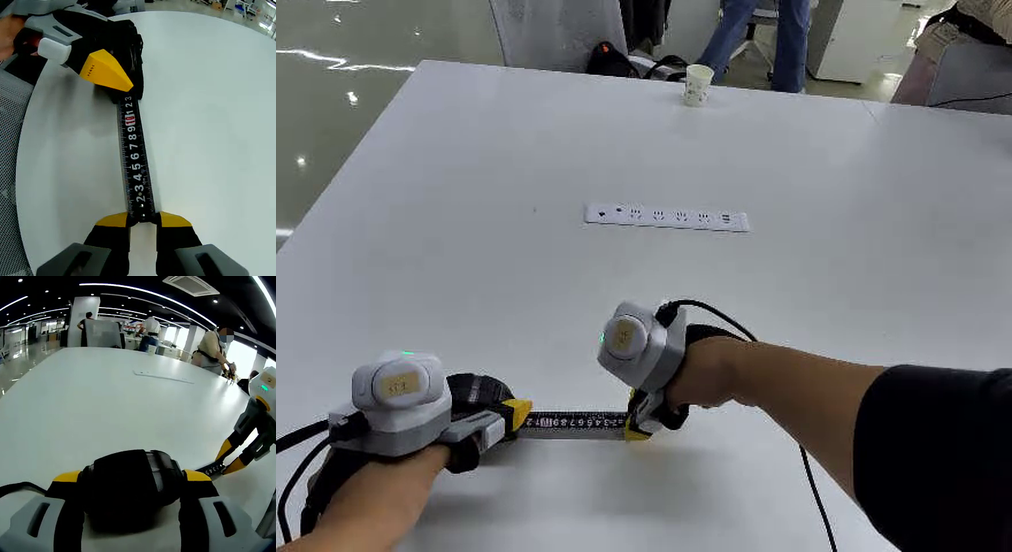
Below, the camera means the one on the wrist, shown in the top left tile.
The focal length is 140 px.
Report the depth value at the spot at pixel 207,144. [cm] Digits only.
13.8

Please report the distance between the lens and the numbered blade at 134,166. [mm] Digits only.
118

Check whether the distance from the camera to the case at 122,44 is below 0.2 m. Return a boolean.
True

